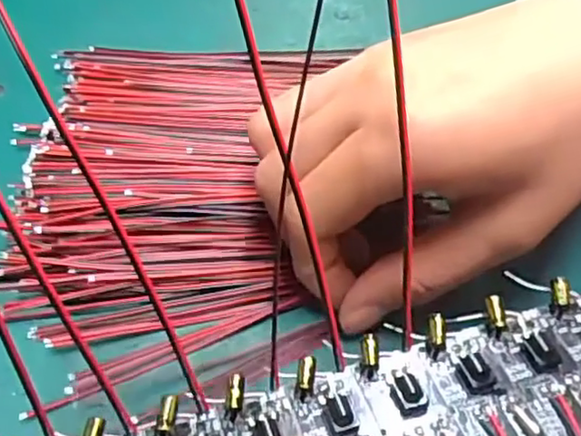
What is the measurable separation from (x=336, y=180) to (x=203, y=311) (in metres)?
0.064

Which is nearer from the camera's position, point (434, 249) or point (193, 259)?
point (434, 249)

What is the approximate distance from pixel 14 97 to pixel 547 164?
198 mm

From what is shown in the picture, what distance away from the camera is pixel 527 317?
6.15 inches

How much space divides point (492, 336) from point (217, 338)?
0.278 ft

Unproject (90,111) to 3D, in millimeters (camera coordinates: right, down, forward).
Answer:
(-75, -40, 236)

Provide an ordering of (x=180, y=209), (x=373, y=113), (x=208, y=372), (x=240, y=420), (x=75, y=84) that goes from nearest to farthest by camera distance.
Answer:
(x=240, y=420) < (x=373, y=113) < (x=208, y=372) < (x=180, y=209) < (x=75, y=84)

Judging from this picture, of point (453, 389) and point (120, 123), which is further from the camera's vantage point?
point (120, 123)

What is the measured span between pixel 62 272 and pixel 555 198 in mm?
146

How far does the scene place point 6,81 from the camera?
25.6 centimetres

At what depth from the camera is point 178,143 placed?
0.229 meters

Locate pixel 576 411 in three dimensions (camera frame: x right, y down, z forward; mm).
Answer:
(60, 41, 141)

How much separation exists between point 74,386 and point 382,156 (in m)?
0.107

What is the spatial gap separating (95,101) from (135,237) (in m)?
0.064

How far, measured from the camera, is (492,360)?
0.488 feet

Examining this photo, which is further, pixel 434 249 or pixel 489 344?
pixel 434 249

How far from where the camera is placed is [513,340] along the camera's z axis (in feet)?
0.498

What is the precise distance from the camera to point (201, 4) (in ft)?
0.987

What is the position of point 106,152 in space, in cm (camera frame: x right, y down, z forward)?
(-6.4, -2.3, 21.9)

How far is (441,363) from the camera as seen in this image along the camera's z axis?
148 mm

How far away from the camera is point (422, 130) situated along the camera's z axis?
0.528 ft

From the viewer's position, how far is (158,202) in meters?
0.215

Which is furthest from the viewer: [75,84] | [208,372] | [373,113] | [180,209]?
[75,84]
